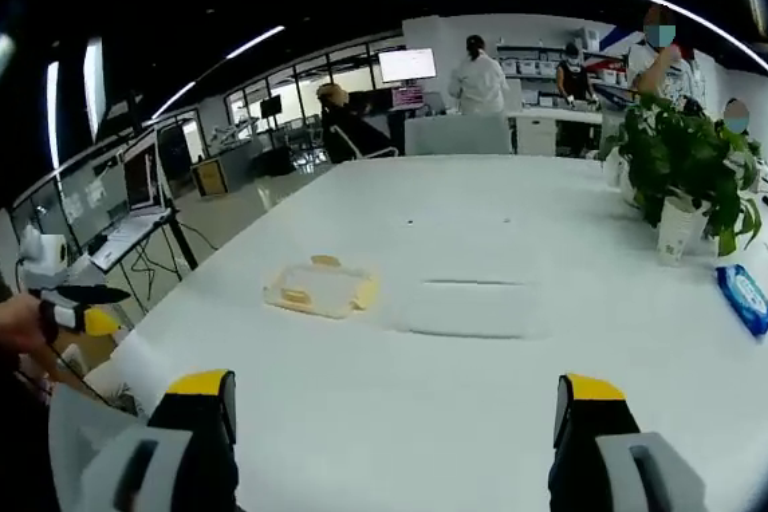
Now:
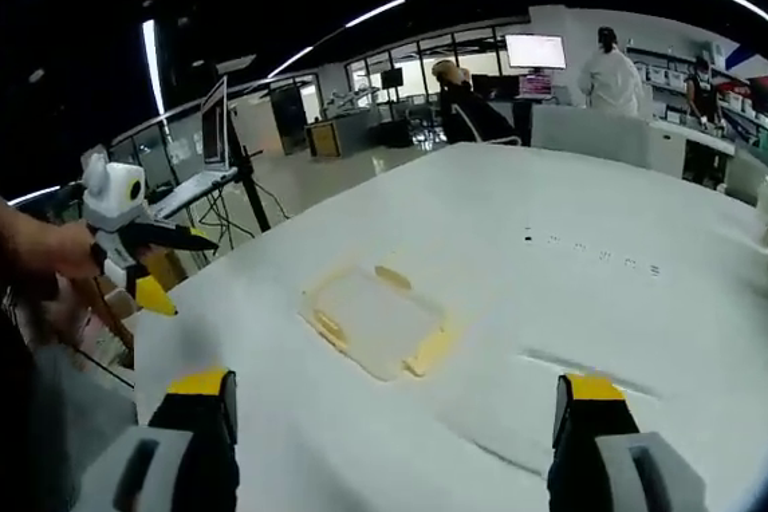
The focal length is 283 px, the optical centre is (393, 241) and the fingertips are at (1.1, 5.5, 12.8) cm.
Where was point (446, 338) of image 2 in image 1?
[374, 284]
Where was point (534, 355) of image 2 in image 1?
[434, 281]
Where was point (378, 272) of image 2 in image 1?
[314, 260]
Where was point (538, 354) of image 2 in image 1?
[437, 280]
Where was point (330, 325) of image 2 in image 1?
[296, 295]
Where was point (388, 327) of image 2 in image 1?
[333, 289]
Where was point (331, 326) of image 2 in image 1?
[297, 296]
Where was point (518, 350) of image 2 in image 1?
[423, 281]
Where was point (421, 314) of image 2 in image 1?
[352, 278]
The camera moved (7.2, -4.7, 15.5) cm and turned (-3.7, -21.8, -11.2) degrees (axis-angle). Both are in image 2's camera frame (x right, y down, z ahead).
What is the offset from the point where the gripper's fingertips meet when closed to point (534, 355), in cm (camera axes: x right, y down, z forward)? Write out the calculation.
Same point in image 1: (434, 281)
Lens distortion: too large to triangulate
Depth ≈ 22.8 cm
Right of the camera ≈ 13.3 cm
Down from the camera ≈ 10.8 cm
From the fingertips = (right, down, depth) - fingertips = (13.3, 10.8, 22.8) - (1.1, 5.5, 12.8) = (12.2, 5.3, 10.0) cm
Between the fingers? no
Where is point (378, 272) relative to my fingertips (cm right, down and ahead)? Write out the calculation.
Same point in image 1: (314, 260)
Lens distortion: too large to triangulate
Depth ≈ 35.8 cm
Right of the camera = (x - centre x) × depth / focal length = (378 - 393) × 35.8 / 283 = -1.9 cm
Down from the camera = (y - centre y) × depth / focal length = (272 - 241) × 35.8 / 283 = 3.9 cm
From the fingertips = (right, down, depth) - fingertips = (-1.9, 3.9, 35.8) - (1.1, 5.5, 12.8) = (-3.0, -1.6, 23.0) cm
Between the fingers? no
